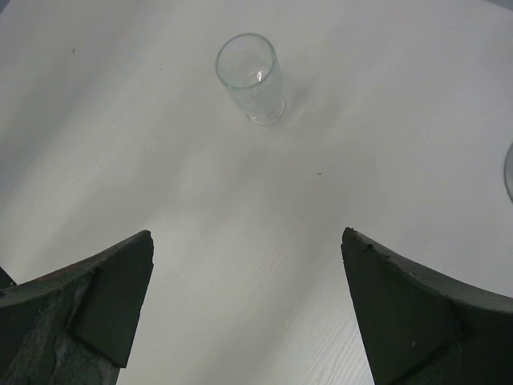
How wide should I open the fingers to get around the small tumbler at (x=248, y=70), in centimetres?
6.0
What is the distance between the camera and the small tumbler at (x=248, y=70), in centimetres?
38.5
